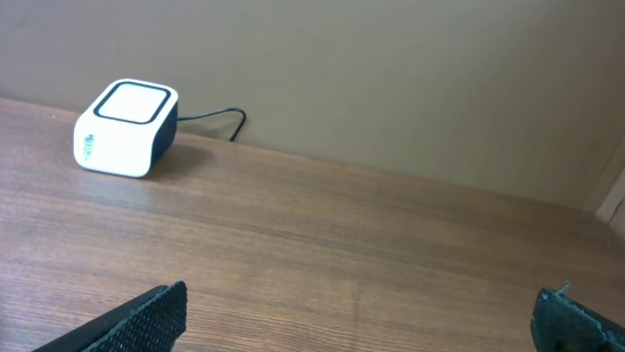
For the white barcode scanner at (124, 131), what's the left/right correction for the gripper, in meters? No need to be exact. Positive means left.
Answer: 0.28
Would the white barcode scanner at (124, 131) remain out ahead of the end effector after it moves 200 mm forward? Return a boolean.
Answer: true
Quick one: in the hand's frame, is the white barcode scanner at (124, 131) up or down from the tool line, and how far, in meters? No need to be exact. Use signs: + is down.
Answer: 0.07
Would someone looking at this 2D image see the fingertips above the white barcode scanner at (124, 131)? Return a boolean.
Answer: false
